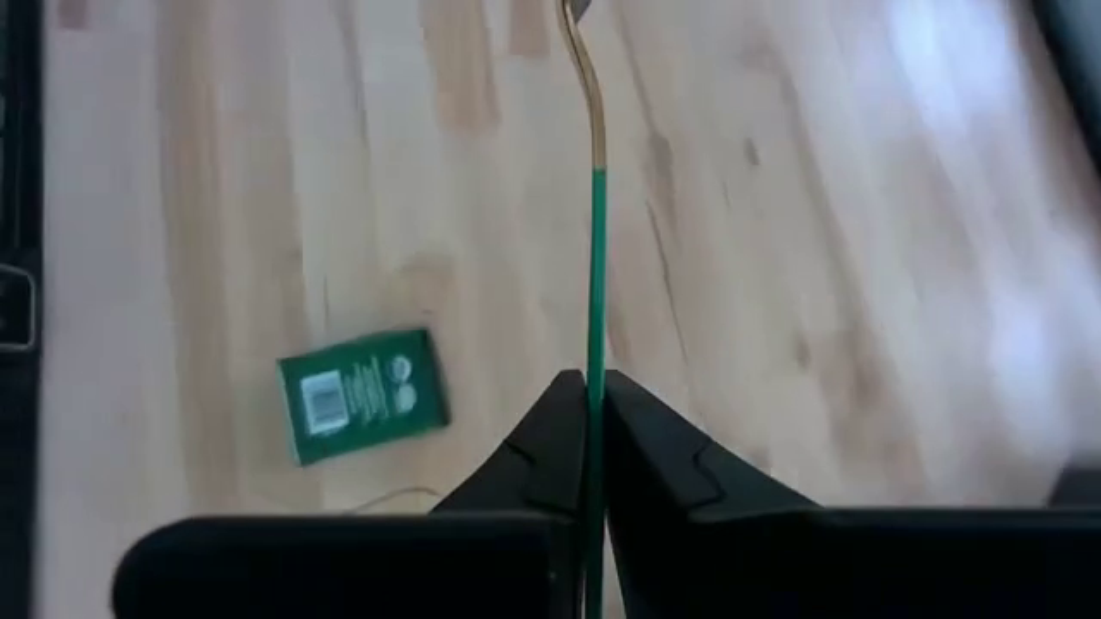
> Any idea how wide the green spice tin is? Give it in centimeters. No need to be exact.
8 cm
